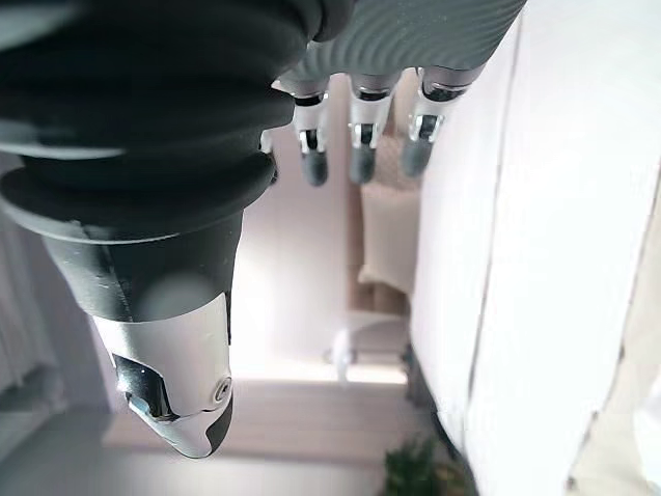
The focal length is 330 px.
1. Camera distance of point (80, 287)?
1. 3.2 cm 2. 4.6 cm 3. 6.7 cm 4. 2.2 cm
3
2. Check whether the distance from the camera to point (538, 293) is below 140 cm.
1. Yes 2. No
1
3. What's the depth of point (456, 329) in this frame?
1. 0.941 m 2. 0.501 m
1
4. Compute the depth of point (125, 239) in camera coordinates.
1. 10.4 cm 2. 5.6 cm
2
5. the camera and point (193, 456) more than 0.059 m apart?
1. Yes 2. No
1
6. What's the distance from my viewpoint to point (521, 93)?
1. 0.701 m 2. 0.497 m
1
